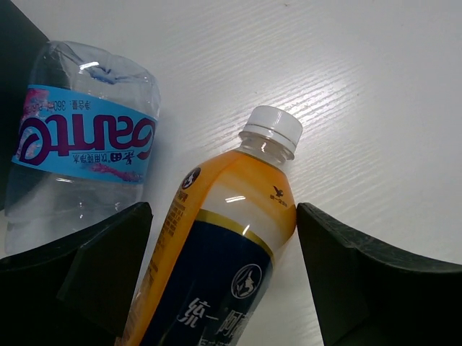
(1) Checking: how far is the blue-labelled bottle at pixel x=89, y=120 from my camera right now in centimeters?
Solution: 12.5 cm
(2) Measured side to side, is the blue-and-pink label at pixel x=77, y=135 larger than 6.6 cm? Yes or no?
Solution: no
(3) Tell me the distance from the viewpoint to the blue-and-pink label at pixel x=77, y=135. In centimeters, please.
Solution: 12.4 cm
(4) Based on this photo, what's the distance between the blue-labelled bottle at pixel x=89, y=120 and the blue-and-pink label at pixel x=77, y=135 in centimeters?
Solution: 0.8 cm
